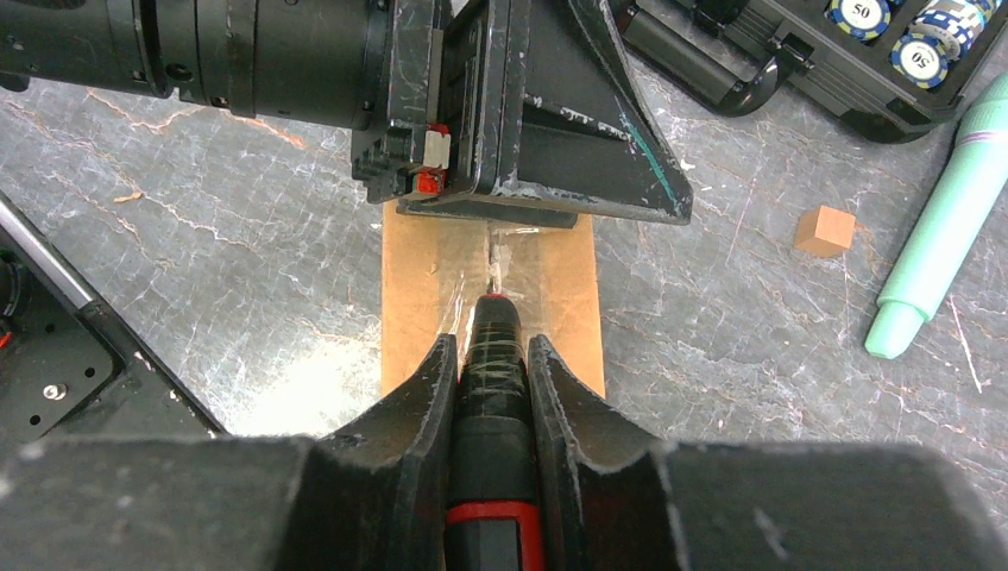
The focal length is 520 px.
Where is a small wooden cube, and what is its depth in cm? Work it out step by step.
Pixel: (824, 237)
Endpoints: (819, 254), (831, 208)
Span in pixels = √((831 − 819)² + (254 − 208)²) = 48 px
True span ≈ 3.2 cm
Depth = focal length × true span ÷ span in pixels = 520 × 3.2 ÷ 48 = 34.7 cm
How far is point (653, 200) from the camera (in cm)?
16.1
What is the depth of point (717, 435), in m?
0.339
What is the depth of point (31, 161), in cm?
35.5
